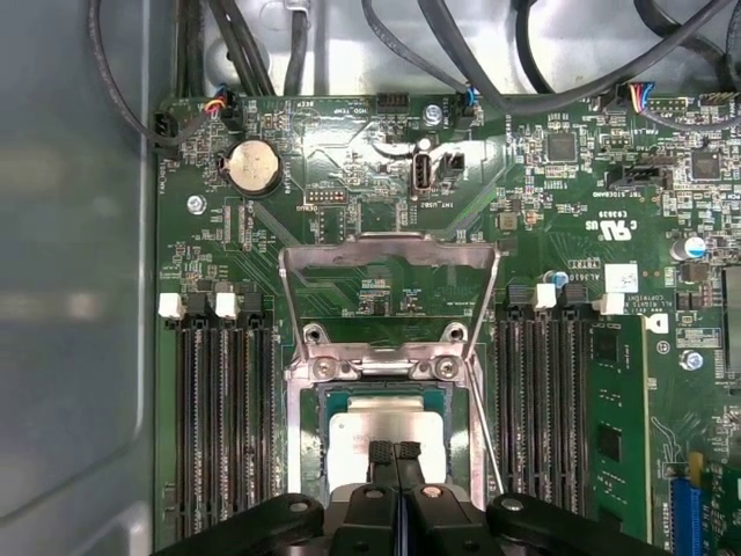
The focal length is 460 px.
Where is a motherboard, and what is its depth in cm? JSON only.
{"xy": [530, 217], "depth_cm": 18.1}
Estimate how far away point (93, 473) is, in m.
0.143
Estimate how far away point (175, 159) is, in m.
0.183
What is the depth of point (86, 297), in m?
0.142
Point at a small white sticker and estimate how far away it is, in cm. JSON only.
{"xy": [621, 277], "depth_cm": 18.1}
